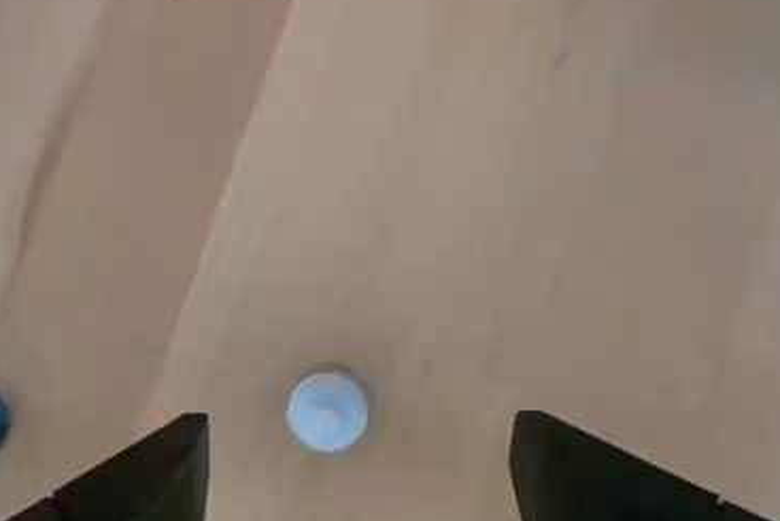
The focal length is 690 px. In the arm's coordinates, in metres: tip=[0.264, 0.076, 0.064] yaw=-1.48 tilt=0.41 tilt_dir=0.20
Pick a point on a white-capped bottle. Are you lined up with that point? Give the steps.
White-capped bottle: pixel (328, 411)
Going straight down, the gripper lands at: (361, 418)
Error right in the image ≈ -0.008 m
Error up in the image ≈ 0.003 m
Image right, in the arm's axes = (cos(yaw), sin(yaw)) = (cos(-1.48), sin(-1.48)) = (0.091, -0.996)
Image up, in the arm's axes = (-sin(yaw), cos(yaw)) = (0.996, 0.091)
Move = error right × image right + error up × image up = -0.008 × (0.091, -0.996) + 0.003 × (0.996, 0.091) = (0.002, 0.008) m
Goal = tip + move = (0.264, 0.076) + (0.002, 0.008) = (0.266, 0.084) m
Length of the move = √(0.002² + 0.008²) = 0.008 m
Lined up (within 0.02 m)? 0.008 < 0.02, so yes
